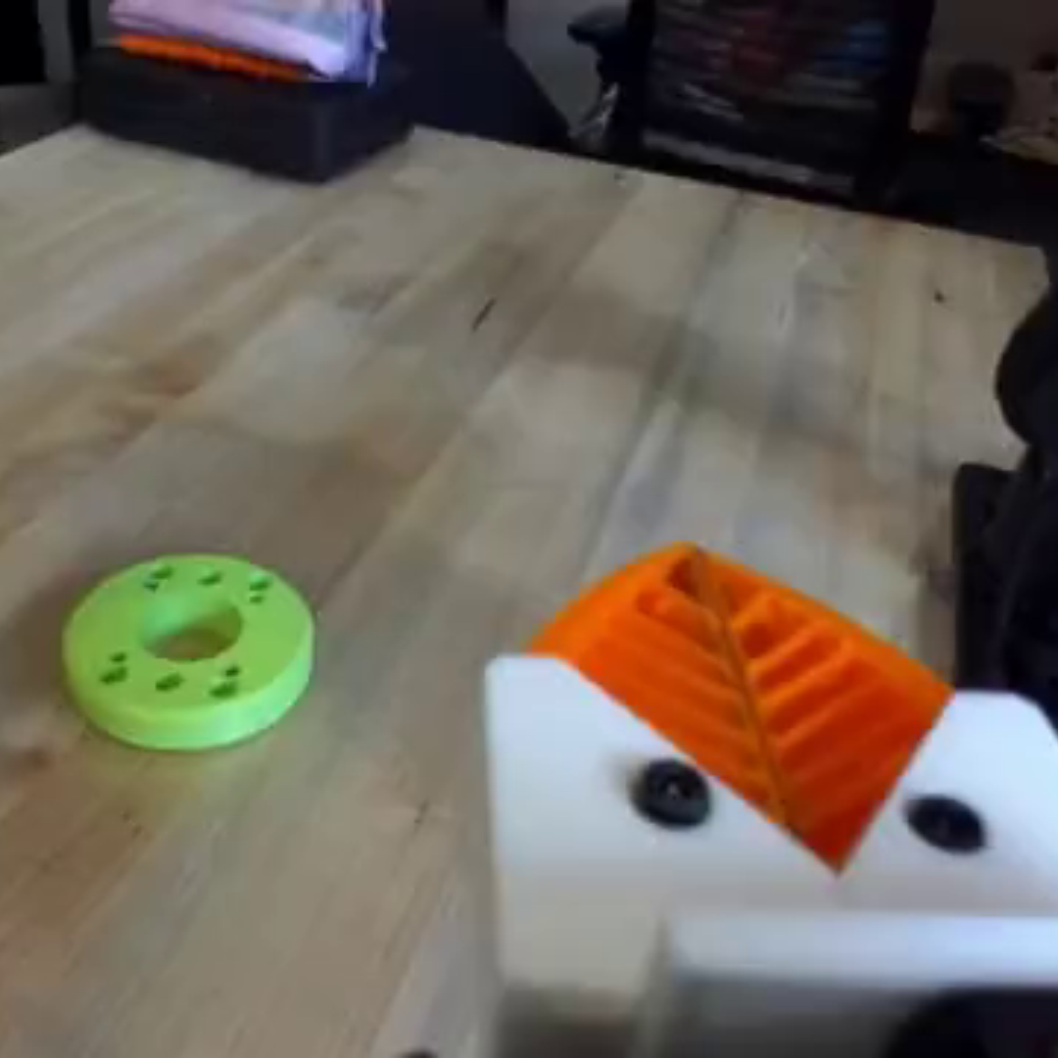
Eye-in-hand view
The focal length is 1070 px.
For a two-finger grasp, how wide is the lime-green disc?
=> About 0.088 m
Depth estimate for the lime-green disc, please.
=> About 0.403 m
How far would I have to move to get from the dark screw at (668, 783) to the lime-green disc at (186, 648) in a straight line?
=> About 0.312 m
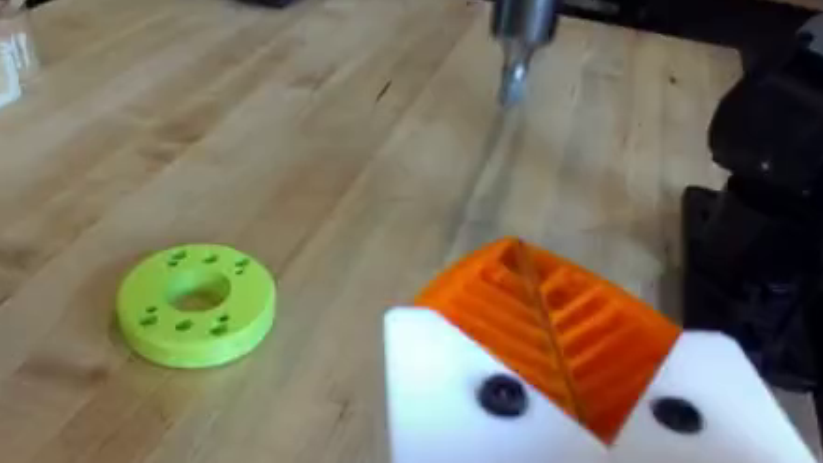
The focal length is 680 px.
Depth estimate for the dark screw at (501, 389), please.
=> About 0.117 m
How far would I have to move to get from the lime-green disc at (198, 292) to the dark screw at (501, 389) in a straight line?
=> About 0.313 m
